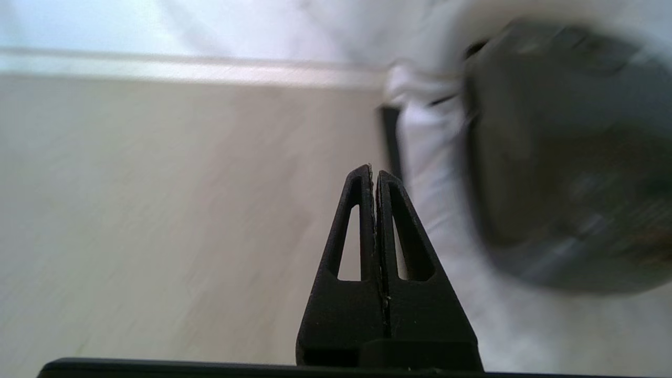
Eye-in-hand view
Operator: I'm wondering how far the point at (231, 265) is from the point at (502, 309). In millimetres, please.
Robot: As the crow flies, the point at (502, 309) to the point at (231, 265) is 357 mm.
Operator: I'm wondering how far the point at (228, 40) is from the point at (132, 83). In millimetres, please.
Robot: As the crow flies, the point at (132, 83) to the point at (228, 40) is 214 mm.
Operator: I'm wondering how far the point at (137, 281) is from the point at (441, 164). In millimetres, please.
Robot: As the crow flies, the point at (441, 164) to the point at (137, 281) is 475 mm.
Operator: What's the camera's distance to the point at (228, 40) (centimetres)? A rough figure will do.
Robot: Along the camera's viewing axis, the point at (228, 40) is 68 cm out.
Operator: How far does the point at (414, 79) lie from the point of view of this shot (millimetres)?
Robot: From where the picture was taken, the point at (414, 79) is about 710 mm away.
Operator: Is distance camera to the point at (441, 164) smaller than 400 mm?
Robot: No.
